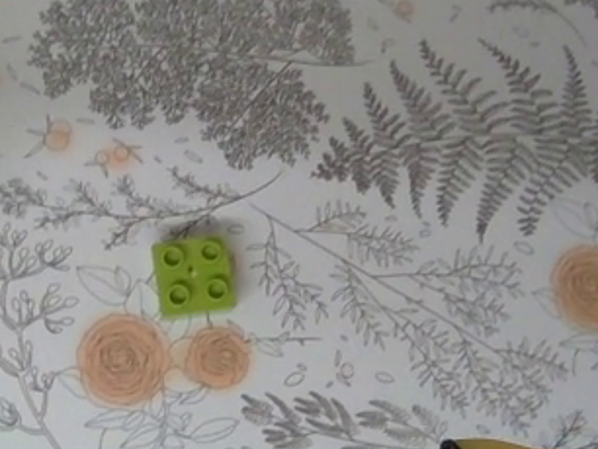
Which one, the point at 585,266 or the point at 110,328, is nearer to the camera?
the point at 110,328

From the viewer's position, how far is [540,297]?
14.45 inches

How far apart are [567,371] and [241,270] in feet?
0.50

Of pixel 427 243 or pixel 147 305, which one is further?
pixel 427 243

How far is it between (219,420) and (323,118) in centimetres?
14.7

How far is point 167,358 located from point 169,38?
0.15m

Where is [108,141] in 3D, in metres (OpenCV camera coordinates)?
(-0.088, -0.038, 0.345)

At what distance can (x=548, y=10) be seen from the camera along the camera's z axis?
0.40 meters

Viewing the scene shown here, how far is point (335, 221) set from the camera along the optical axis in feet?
1.17

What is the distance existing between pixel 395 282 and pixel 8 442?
18.3cm

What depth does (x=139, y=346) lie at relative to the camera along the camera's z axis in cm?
32.9

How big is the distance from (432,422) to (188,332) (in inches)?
4.44

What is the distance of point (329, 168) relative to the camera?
1.186 feet

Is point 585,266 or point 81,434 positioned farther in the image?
point 585,266

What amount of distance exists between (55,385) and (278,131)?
153 mm

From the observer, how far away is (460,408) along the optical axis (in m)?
0.35

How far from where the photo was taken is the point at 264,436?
1.087 ft

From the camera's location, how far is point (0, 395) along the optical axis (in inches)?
12.35

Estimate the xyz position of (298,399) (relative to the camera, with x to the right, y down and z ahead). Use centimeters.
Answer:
(-0.1, 7.5, 33.7)

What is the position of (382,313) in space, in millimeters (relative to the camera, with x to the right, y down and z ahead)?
(36, 39, 352)

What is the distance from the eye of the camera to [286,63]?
1.209ft
